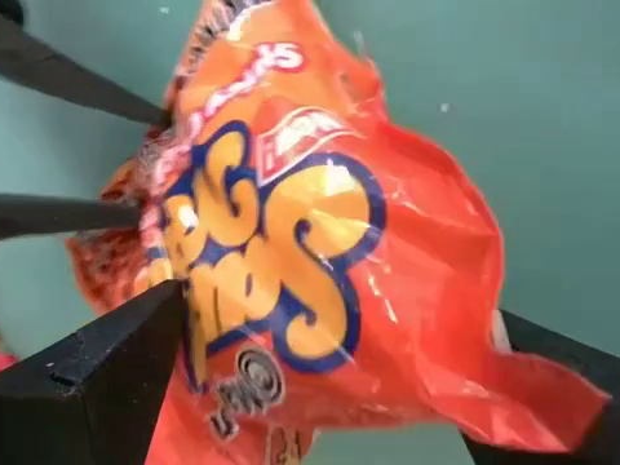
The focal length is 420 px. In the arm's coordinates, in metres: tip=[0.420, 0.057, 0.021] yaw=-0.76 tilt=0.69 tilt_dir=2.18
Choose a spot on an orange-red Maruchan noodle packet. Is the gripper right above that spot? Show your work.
Orange-red Maruchan noodle packet: at (318, 225)
Where the gripper would land: (309, 304)
Error right in the picture: about 0.016 m
Error up in the picture: about 0.026 m
Picture right, in the arm's axes = (cos(yaw), sin(yaw)) = (cos(-0.76), sin(-0.76)) = (0.725, -0.689)
Picture up, in the arm's axes = (-sin(yaw), cos(yaw)) = (0.689, 0.725)
Move = error right * picture right + error up * picture up = 0.016 * (0.725, -0.689) + 0.026 * (0.689, 0.725) = (0.030, 0.008) m
Goal = tip + move = (0.420, 0.057) + (0.030, 0.008) = (0.450, 0.065) m
Length of the move = sqrt(0.030^2 + 0.008^2) = 0.031 m
Lined up (within 0.02 m)? 0.031 >= 0.02, so no
